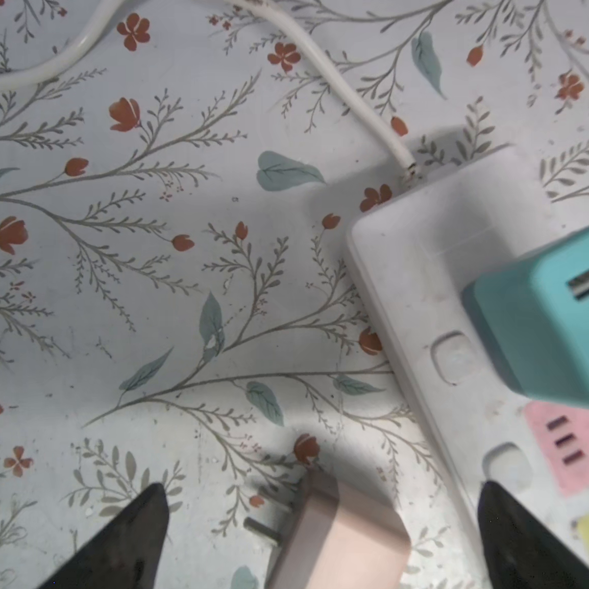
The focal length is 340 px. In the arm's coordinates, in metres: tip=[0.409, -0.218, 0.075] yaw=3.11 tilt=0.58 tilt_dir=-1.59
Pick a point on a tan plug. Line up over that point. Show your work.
Tan plug: at (343, 539)
Spot straight below the gripper: (319, 444)
Error right in the image ≈ 0.009 m
Error up in the image ≈ -0.027 m
Image right, in the arm's axes = (cos(yaw), sin(yaw)) = (cos(3.11), sin(3.11)) = (-1.000, 0.032)
Image up, in the arm's axes = (-sin(yaw), cos(yaw)) = (-0.032, -1.000)
Move = error right × image right + error up × image up = 0.009 × (-1.000, 0.032) + (-0.027) × (-0.032, -1.000) = (-0.008, 0.027) m
New position = tip + move = (0.409, -0.218) + (-0.008, 0.027) = (0.401, -0.191) m
Distance to move = √((-0.008)² + 0.027²) = 0.028 m
Already lined up (within 0.02 m)? 0.028 ≥ 0.02, so no
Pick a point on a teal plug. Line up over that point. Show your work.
Teal plug: at (578, 333)
Spot straight below the gripper: (319, 444)
Error right in the image ≈ 0.062 m
Error up in the image ≈ 0.043 m
Image right, in the arm's axes = (cos(yaw), sin(yaw)) = (cos(3.11), sin(3.11)) = (-1.000, 0.032)
Image up, in the arm's axes = (-sin(yaw), cos(yaw)) = (-0.032, -1.000)
Move = error right × image right + error up × image up = 0.062 × (-1.000, 0.032) + 0.043 × (-0.032, -1.000) = (-0.063, -0.041) m
New position = tip + move = (0.409, -0.218) + (-0.063, -0.041) = (0.346, -0.259) m
Distance to move = √((-0.063)² + (-0.041)²) = 0.075 m
Already lined up (within 0.02 m)? 0.075 ≥ 0.02, so no
